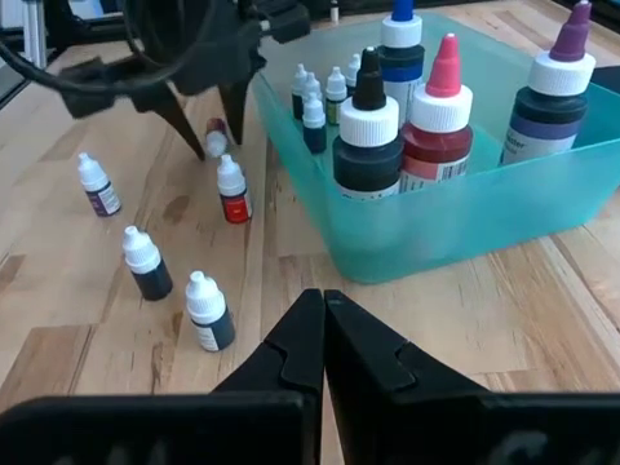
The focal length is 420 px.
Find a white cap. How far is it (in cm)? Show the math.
Position in the image: (206, 297)
Edges: (206, 277), (206, 323)
Span in pixels = 323 - 277 = 46 px
Actual span: about 2.2 cm
Depth = focal length * actual span / span in pixels = 420 * 2.2 / 46 = 20.1 cm
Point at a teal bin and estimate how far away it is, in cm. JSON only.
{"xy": [401, 234], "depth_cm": 20.8}
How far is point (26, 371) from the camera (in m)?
0.220
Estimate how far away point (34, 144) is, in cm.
41.2
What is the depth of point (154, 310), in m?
0.242
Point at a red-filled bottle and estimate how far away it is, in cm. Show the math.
Position in the image: (438, 134)
Edges: (410, 111), (469, 114)
Span in pixels = sqrt((469 - 410)^2 + (114 - 111)^2) = 59 px
Actual span: about 2.6 cm
Depth = focal length * actual span / span in pixels = 420 * 2.6 / 59 = 18.5 cm
